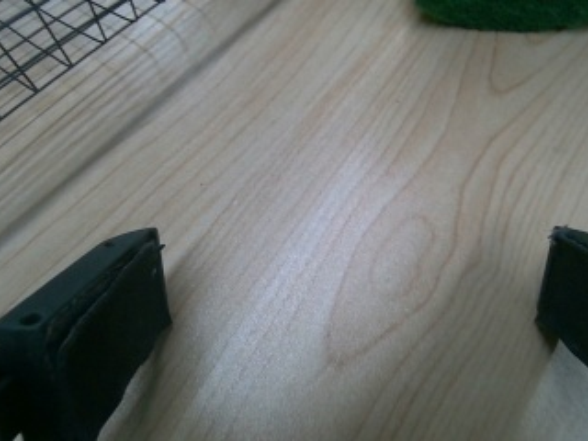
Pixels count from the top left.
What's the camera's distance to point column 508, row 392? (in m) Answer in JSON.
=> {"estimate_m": 0.087}
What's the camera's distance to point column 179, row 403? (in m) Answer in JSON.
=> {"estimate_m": 0.091}
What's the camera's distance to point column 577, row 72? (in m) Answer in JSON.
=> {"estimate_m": 0.125}
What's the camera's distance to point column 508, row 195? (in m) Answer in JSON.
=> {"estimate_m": 0.108}
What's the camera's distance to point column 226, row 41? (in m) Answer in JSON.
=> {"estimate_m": 0.140}
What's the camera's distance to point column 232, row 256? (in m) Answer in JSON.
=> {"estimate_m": 0.105}
